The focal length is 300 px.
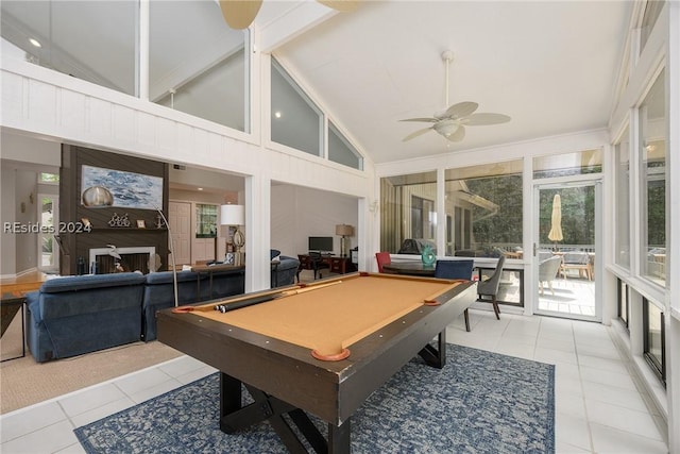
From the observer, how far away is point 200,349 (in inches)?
58.3

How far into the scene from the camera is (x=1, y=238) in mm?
6770

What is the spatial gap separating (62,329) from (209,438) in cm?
220

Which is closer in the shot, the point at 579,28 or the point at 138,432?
the point at 138,432

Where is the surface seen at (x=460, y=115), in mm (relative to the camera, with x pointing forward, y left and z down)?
(2838, -1150, -1064)

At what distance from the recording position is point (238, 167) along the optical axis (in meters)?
3.55

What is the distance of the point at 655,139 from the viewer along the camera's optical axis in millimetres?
2357

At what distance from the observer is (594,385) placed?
251 centimetres

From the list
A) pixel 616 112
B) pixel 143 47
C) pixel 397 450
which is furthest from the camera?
pixel 616 112

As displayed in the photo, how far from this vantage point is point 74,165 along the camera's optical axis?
532cm

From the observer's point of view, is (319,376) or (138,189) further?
(138,189)

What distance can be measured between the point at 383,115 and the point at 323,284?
3.16 metres

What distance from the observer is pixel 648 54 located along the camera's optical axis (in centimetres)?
218

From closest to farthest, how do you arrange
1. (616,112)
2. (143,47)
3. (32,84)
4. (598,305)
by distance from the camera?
1. (32,84)
2. (143,47)
3. (616,112)
4. (598,305)

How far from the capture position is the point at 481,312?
4918mm

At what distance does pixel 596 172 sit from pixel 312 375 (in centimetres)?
513

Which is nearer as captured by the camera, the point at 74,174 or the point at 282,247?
the point at 74,174

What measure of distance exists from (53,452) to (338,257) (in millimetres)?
6705

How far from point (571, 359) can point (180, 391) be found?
3679 mm

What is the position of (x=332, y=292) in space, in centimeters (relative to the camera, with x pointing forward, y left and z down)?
(254, 7, 56)

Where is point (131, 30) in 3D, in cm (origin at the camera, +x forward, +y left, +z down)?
(300, 210, -198)

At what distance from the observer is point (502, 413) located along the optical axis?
2080 millimetres

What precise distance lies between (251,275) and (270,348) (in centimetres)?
262
